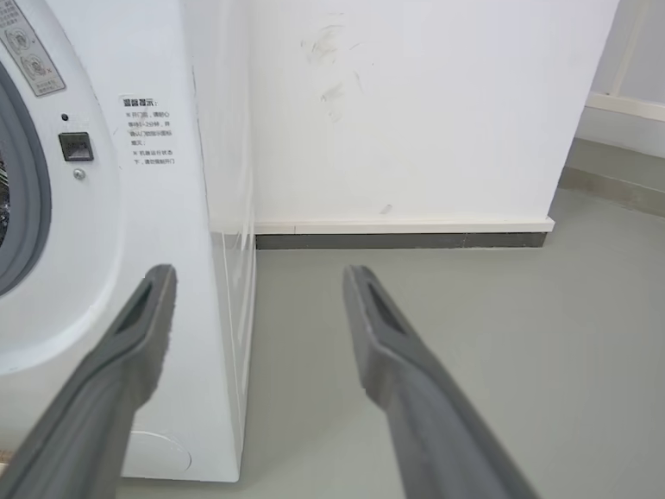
the dark skirting at [402, 238] depth value (cm): 106.3
distance camera to the point at [599, 159] (cm): 136.7
the point at [354, 164] depth value (cm): 95.5
depth of the point at [580, 275] (cm): 101.3
the point at [216, 214] camera range (cm): 35.4
3D distance between the point at [23, 311] and the dark skirting at [402, 238] (cm): 83.6
